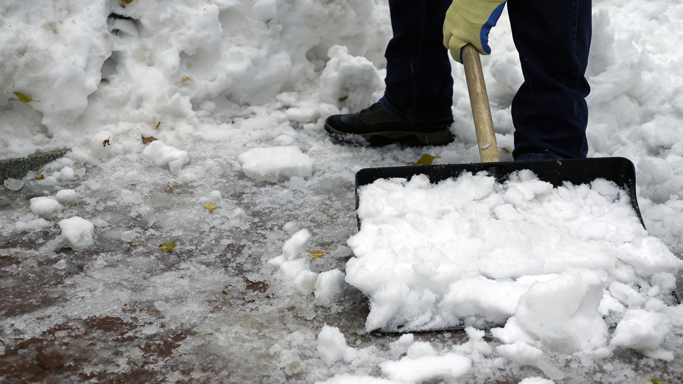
### I want the one farther from the camera, the black hiking boot at x=382, y=128 or the snow shovel at x=503, y=169.
(A) the black hiking boot
(B) the snow shovel
A

### From the viewpoint of this shot, is the boot sole at x=393, y=136 under 4 m away?
(A) No
(B) Yes
B

### When you look at this photo, can you tell me which of the two, the point at x=59, y=101 or the point at x=528, y=254, is positioned farther away from the camera that took it?
(A) the point at x=59, y=101
(B) the point at x=528, y=254
A

### Using depth, how far is the boot sole at x=393, y=136 from the snow shovel at x=503, y=169?
(A) 0.21 m
(B) 0.98 m
(C) 0.45 m
(D) 0.09 m
C

### Is the point at x=30, y=139 less than 0.55 m away from where the picture was taken?
(A) No
(B) Yes
A

### Estimate the true distance between the black hiking boot at x=382, y=128 and the point at x=515, y=324.
(A) 0.71 m
(B) 2.91 m
(C) 0.35 m
(D) 1.43 m
A

### Along the viewing direction, how far away is the point at x=515, y=324?
(A) 0.46 m
(B) 1.40 m
(C) 0.80 m
(D) 0.26 m
C

